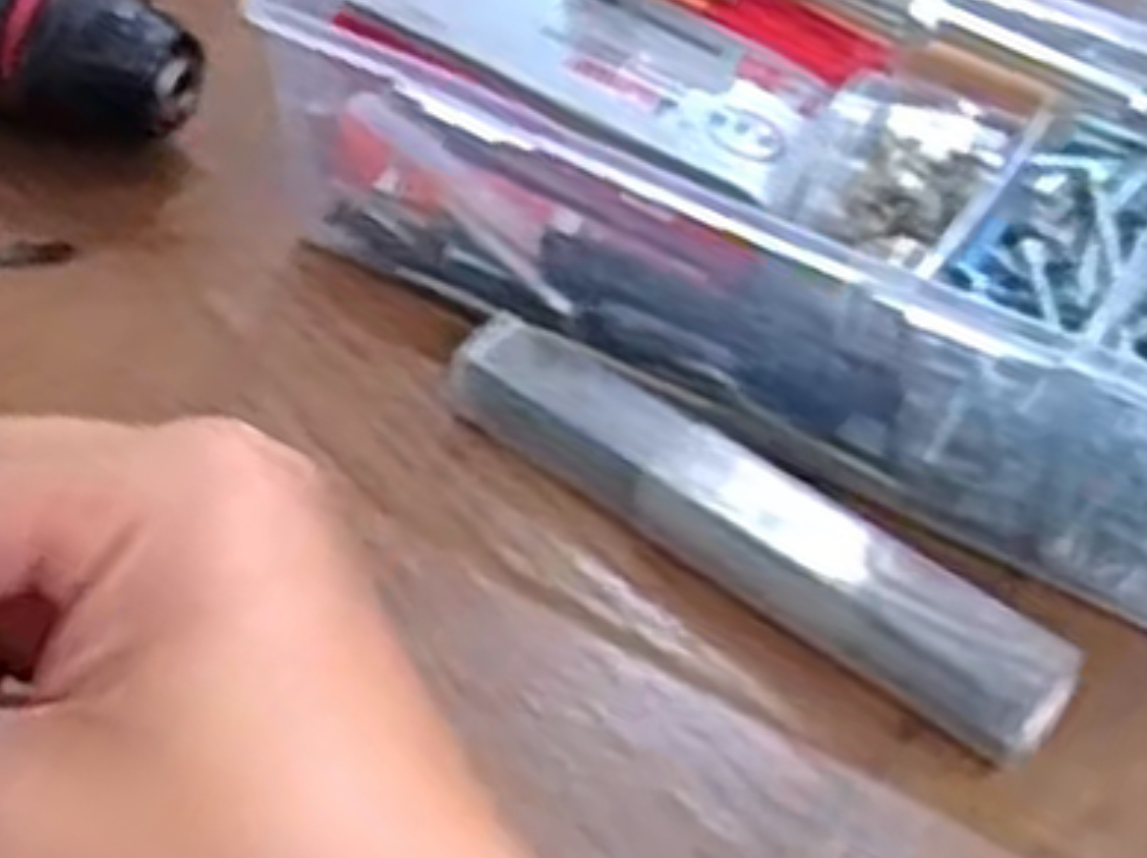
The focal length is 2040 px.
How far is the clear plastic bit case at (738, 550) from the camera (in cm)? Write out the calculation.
Endpoints: (455, 349), (1057, 722)
Real size ≈ 15.1 cm
Size in the image = sqrt((1057 - 455)^2 + (722 - 349)^2) = 708 px
Depth = focal length * real size / size in the image = 2040 * 15.1 / 708 = 43.5 cm
